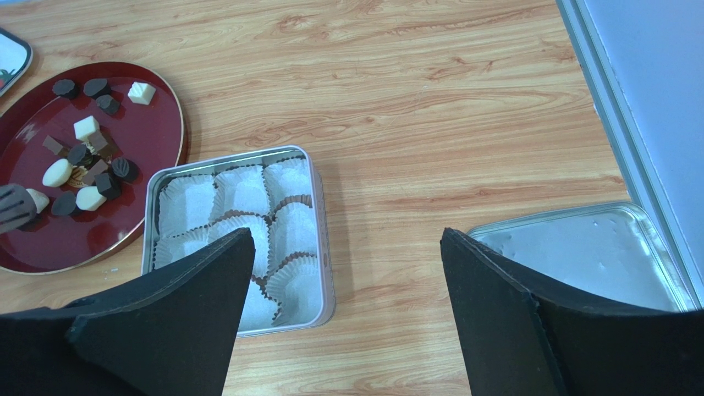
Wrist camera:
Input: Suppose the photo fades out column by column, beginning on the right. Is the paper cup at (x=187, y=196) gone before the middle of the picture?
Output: no
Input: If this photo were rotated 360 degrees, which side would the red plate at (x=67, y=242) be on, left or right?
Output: left
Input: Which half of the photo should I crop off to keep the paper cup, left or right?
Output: right
